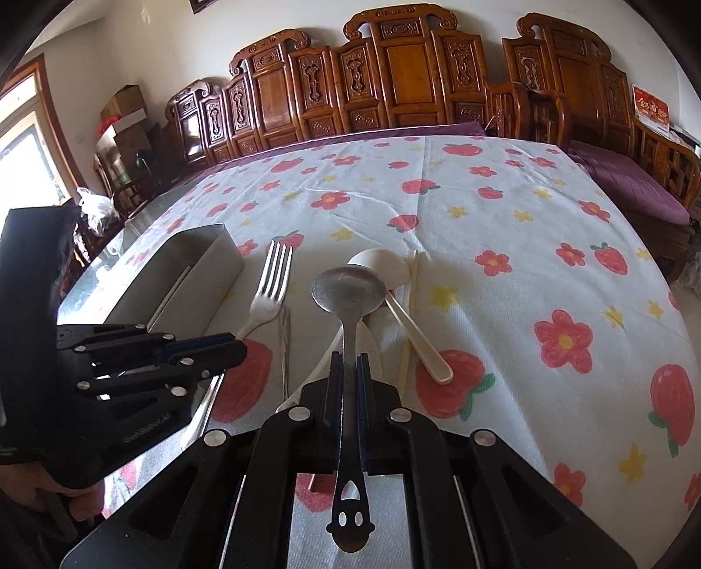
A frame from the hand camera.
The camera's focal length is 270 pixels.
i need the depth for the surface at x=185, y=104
122.0 centimeters
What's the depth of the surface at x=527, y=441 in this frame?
11.7 centimeters
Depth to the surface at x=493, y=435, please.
6.5 centimeters
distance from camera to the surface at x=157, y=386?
9.9 centimeters
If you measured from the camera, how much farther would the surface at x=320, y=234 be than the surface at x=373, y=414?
23.0 centimeters
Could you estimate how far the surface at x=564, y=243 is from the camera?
21.5 centimeters
